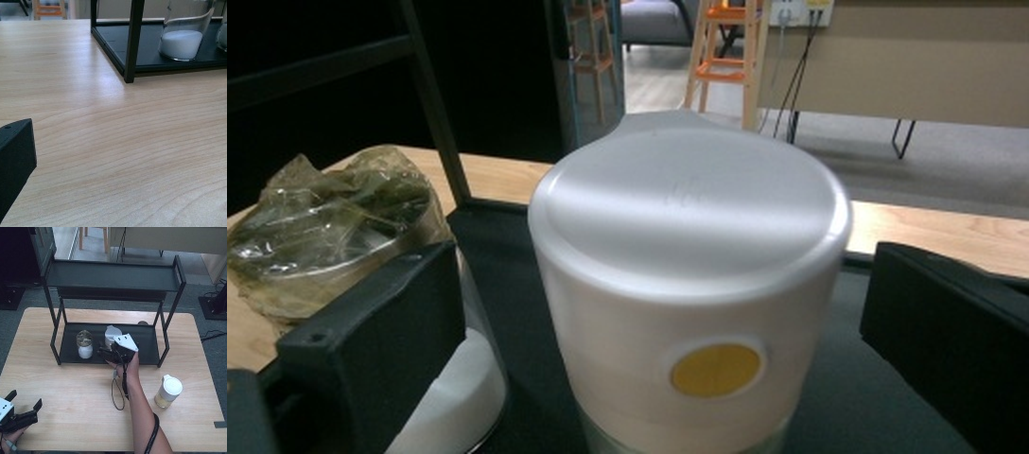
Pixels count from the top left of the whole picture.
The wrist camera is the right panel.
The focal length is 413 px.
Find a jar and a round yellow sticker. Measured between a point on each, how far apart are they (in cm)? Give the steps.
Jar: at (691, 284), depth ≈ 5.9 cm
Round yellow sticker: at (718, 369), depth ≈ 6.4 cm
Difference across the image ≈ 1.5 cm
Depth difference = 6.4 - 5.9 = 0.5 cm
Distance = √(difference across the image² + depth difference²) = √(1.5² + 0.5²) = 1.6 cm
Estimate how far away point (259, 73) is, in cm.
18.2
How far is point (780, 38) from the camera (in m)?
1.265
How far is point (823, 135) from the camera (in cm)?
200.9
